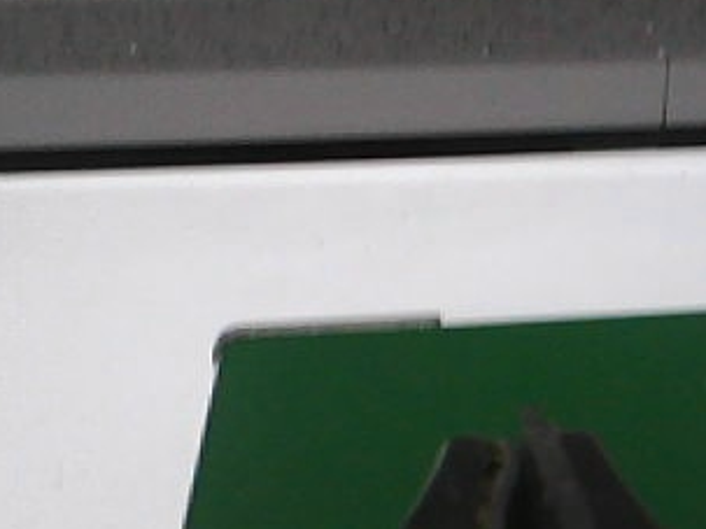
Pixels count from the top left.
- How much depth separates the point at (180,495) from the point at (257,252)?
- roughly 10.1 cm
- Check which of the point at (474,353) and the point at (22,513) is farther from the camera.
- the point at (22,513)
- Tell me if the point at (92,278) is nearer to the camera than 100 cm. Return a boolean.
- true
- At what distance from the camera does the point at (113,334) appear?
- roughly 52.0 cm
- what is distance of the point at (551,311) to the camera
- roughly 49.7 cm
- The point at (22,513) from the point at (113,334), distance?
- roughly 9.4 cm
